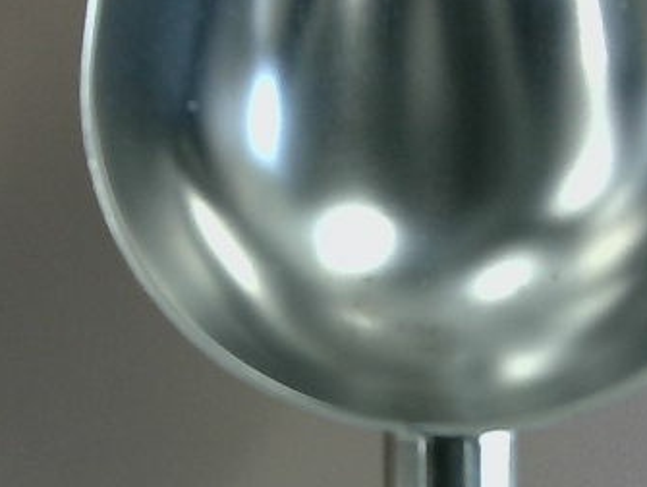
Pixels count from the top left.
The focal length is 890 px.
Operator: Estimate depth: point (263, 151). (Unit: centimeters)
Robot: about 12.3 cm
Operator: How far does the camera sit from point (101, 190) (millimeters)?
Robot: about 114 mm
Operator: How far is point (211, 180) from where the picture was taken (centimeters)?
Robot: about 12.1 cm
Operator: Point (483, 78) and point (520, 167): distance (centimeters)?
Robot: about 1.4 cm
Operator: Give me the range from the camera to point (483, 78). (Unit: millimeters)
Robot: about 125 mm
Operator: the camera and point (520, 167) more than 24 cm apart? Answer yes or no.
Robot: no
